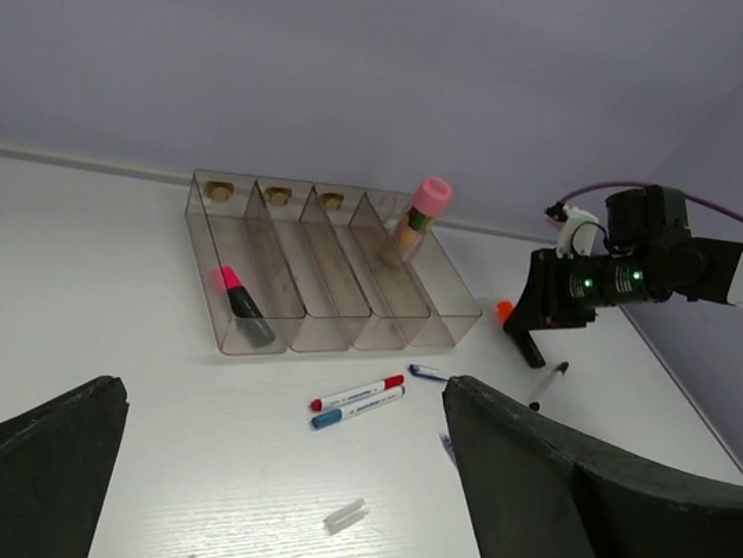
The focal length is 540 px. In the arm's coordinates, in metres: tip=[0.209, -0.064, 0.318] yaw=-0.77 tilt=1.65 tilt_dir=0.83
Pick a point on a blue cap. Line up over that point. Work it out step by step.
Blue cap: pixel (330, 416)
Spot straight below the gripper: below the picture
Gap right in the picture ≈ 0.133 m
Gap up in the picture ≈ 0.219 m
Picture right, in the arm's axes = (cos(yaw), sin(yaw)) = (cos(-0.77), sin(-0.77)) = (0.718, -0.696)
Picture up, in the arm's axes = (-sin(yaw), cos(yaw)) = (0.696, 0.718)
Move = gap right × picture right + gap up × picture up = 0.133 × (0.718, -0.696) + 0.219 × (0.696, 0.718) = (0.248, 0.065) m
Goal = tip + move = (0.209, -0.064) + (0.248, 0.065) = (0.457, 0.001) m
Distance to move = √(0.248² + 0.065²) = 0.256 m
Lined up before the move (within 0.02 m)? 0.256 ≥ 0.02, so no
